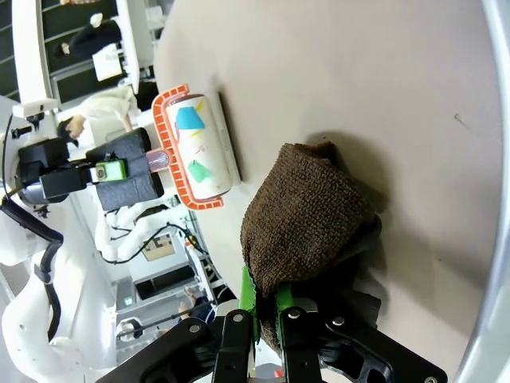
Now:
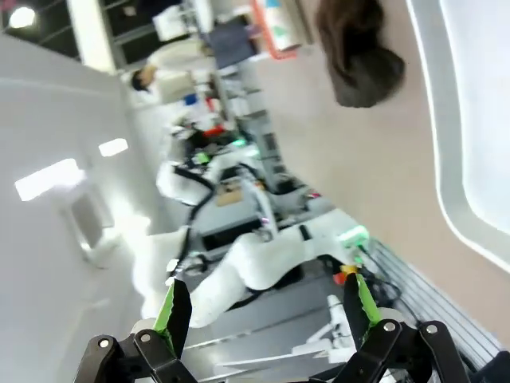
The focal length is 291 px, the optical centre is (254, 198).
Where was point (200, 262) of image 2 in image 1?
[131, 327]
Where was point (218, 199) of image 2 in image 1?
[148, 253]
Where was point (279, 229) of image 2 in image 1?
[212, 290]
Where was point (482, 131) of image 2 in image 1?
out of view
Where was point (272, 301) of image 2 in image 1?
hidden
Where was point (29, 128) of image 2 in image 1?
out of view
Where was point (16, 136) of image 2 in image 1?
out of view
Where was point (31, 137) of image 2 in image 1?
out of view
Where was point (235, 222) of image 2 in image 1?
[169, 271]
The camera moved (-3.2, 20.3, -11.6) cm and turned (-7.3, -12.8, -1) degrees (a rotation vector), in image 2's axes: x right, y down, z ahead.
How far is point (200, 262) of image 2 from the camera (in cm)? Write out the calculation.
Same point in image 1: (131, 327)
Lens distortion: too large to triangulate
Estimated depth ≈ 235.6 cm
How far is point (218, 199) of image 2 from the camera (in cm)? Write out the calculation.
Same point in image 1: (148, 253)
Lens distortion: too large to triangulate
Estimated depth ≈ 339.3 cm
